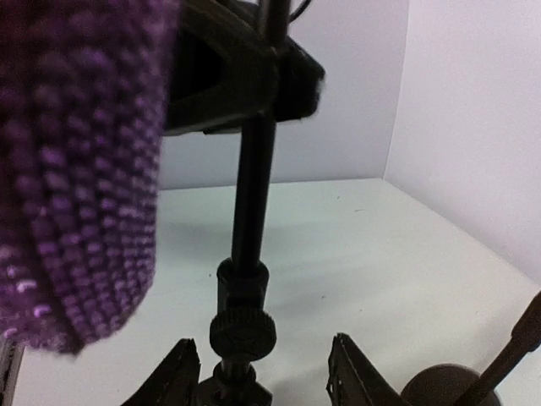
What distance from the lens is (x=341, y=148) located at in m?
0.673

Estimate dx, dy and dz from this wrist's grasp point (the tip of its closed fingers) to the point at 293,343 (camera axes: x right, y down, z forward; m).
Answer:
(0.029, 0.083, 0.165)

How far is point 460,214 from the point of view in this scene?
20.68 inches

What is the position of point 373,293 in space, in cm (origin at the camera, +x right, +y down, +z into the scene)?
(13.3, 11.1, 32.8)

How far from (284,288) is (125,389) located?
207 mm

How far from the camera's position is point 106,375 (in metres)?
0.198

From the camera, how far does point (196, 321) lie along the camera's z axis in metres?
0.273

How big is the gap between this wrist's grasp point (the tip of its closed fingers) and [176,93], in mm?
101

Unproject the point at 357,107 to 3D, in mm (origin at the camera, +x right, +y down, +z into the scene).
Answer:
(222, -227, 641)

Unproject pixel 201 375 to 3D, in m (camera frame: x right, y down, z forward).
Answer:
(-0.054, 0.149, 0.217)

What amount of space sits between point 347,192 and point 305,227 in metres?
0.202

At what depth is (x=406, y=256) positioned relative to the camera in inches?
15.91

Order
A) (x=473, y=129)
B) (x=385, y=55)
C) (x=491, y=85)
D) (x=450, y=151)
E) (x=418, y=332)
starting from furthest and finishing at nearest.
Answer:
(x=385, y=55)
(x=450, y=151)
(x=473, y=129)
(x=491, y=85)
(x=418, y=332)

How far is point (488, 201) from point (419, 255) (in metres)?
0.219

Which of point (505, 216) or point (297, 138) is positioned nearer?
point (505, 216)

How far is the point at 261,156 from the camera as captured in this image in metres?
0.085

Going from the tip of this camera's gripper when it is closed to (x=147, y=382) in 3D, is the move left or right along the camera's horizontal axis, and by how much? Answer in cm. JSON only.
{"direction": "left", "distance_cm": 3.1}

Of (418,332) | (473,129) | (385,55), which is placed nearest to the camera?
(418,332)

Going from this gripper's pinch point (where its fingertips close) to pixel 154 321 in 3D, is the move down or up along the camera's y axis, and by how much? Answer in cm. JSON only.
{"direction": "down", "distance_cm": 6.8}

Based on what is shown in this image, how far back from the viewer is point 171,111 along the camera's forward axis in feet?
0.322

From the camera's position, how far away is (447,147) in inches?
21.41

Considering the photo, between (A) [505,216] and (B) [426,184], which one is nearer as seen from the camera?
(A) [505,216]

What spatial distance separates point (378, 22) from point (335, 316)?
0.639 metres

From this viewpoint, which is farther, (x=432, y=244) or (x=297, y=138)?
(x=297, y=138)

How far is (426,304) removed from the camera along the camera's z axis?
12.20 inches

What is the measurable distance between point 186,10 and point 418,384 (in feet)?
0.994

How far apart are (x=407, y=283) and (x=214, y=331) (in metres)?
0.332
